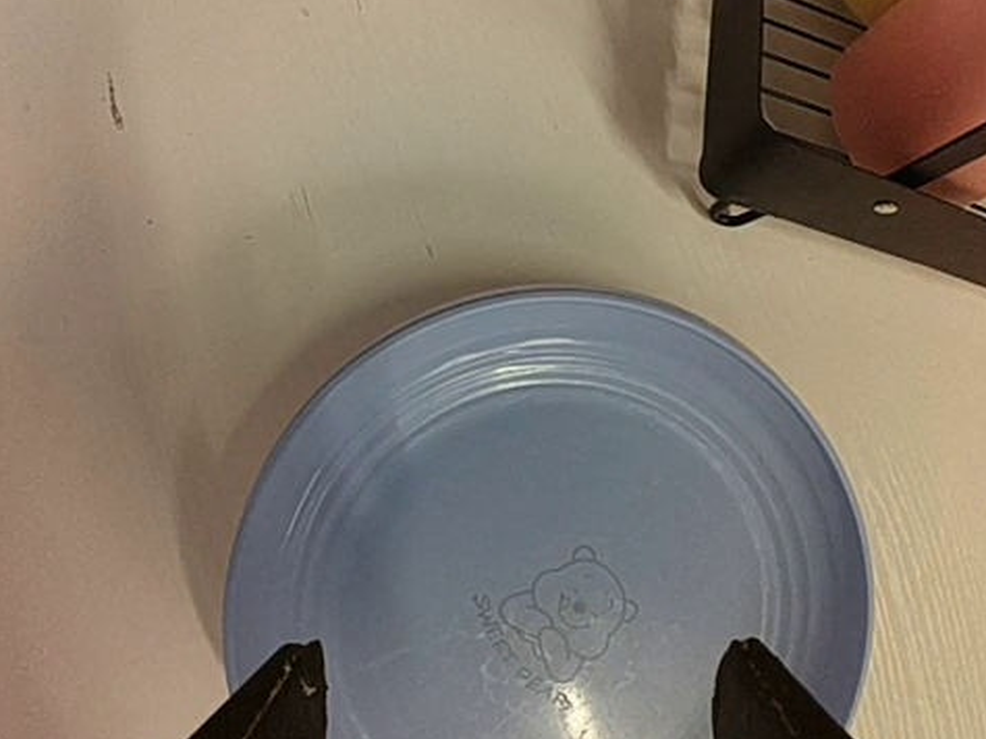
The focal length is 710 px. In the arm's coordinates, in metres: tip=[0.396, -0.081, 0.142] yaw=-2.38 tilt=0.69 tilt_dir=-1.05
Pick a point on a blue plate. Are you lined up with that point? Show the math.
Blue plate: pixel (542, 542)
Going straight down, the gripper lands at: (450, 581)
Offset right in the image ~ 0.028 m
Offset up in the image ~ 0.012 m
Image right, in the arm's axes = (cos(yaw), sin(yaw)) = (cos(-2.38), sin(-2.38)) = (-0.724, -0.690)
Image up, in the arm's axes = (-sin(yaw), cos(yaw)) = (0.690, -0.724)
Move = offset right * image right + offset up * image up = 0.028 * (-0.724, -0.690) + 0.012 * (0.690, -0.724) = (-0.012, -0.028) m
Target = tip + move = (0.396, -0.081) + (-0.012, -0.028) = (0.384, -0.109) m
Length of the move = sqrt((-0.012)**2 + (-0.028)**2) = 0.030 m
Lined up (within 0.02 m)? 0.030 >= 0.02, so no
